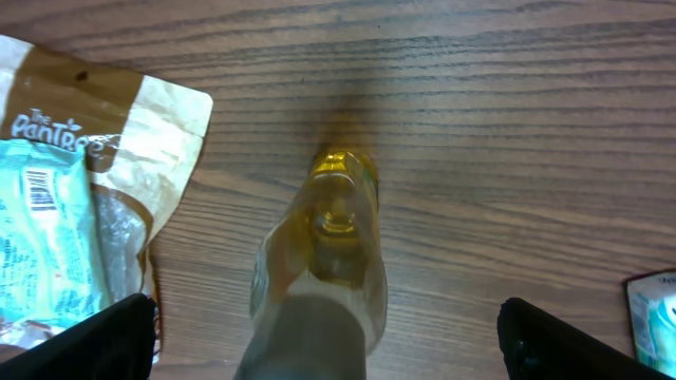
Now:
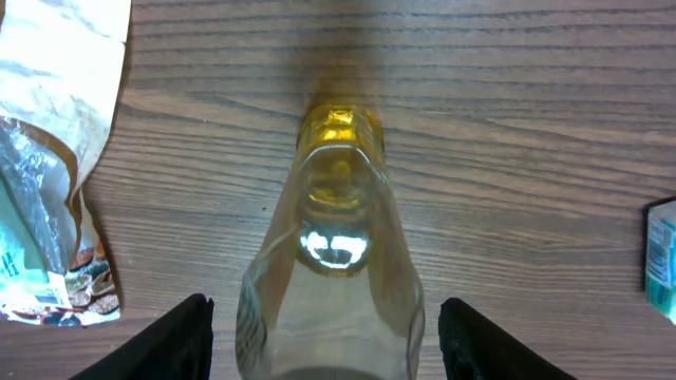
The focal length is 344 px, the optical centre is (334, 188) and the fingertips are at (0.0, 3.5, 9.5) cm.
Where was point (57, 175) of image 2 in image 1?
[138, 234]
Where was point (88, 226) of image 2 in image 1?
[148, 276]
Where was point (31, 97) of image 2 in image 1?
[132, 175]
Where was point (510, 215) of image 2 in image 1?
[505, 284]
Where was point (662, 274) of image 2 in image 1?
[648, 346]
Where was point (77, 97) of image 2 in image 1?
[163, 175]
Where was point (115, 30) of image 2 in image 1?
[198, 129]
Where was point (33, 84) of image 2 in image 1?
[135, 167]
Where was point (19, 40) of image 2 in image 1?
[134, 136]
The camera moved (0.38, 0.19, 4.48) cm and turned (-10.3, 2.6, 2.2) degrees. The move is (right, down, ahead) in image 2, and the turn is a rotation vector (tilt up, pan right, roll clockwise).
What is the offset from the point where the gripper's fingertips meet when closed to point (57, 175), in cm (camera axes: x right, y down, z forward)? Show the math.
In image 1: (138, 234)
Lens distortion: small
Without the rotation = (138, 234) rotated by (10.3, -2.6, -2.2) degrees = (120, 180)
Parallax in x = 120 - 57 = 63 px
Pixels from centre = 120 - 334 = -214 px
Depth = (focal length * move right - pixels from centre * move ahead) / parallax = (344 * 0.38 - (-214) * 4.48) / 63 = (130.72 - (-958.72)) / 63 = 1089.44 / 63 = 17.3 cm
Right of the camera: about -14.2 cm
Down from the camera: about -0.6 cm
Offset = (right, down, depth) - fingertips = (-14.2, -0.6, 17.3) - (0.0, 3.5, 9.5) = (-14.2, -4.1, 7.8) cm
Between the fingers? no
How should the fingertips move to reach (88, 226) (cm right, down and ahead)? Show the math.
In image 1: (148, 276)
Lens distortion: small
Without the rotation = (148, 276) rotated by (10.3, -2.6, -2.2) degrees = (136, 221)
Parallax in x = 136 - 88 = 48 px
Pixels from centre = 136 - 334 = -198 px
Depth = (focal length * move right - pixels from centre * move ahead) / parallax = (344 * 0.38 - (-198) * 4.48) / 48 = (130.72 - (-887.04)) / 48 = 1017.76 / 48 = 21.2 cm
Right of the camera: about -15.4 cm
Down from the camera: about 2.4 cm
Offset = (right, down, depth) - fingertips = (-15.4, 2.4, 21.2) - (0.0, 3.5, 9.5) = (-15.4, -1.1, 11.7) cm
Between the fingers? no
